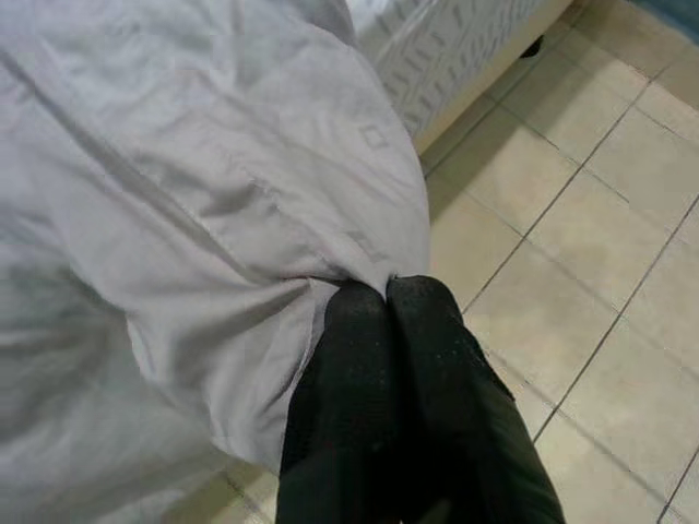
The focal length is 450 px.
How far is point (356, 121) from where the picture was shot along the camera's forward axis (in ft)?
0.488

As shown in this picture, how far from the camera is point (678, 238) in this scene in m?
0.774

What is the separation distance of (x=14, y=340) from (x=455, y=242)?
2.013ft

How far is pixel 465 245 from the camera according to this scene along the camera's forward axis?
2.362 ft

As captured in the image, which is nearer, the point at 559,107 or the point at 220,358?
the point at 220,358

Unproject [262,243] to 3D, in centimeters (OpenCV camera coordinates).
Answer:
(-2.1, -0.4, 10.4)

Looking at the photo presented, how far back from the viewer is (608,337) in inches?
27.58

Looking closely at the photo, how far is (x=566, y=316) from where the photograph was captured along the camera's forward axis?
2.309ft

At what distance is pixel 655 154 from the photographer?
0.818 meters

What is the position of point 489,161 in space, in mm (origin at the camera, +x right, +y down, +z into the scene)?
(243, -177, 776)

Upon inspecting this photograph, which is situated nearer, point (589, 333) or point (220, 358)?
point (220, 358)

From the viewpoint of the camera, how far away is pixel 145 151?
12.6 cm

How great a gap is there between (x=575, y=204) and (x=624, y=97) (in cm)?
26.6

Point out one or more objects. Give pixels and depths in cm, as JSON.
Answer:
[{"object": "grey blanket", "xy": [217, 197], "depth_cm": 11.2}]

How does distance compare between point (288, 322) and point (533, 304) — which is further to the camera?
point (533, 304)

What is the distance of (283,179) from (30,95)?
12.1cm

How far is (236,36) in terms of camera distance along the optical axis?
6.27 inches
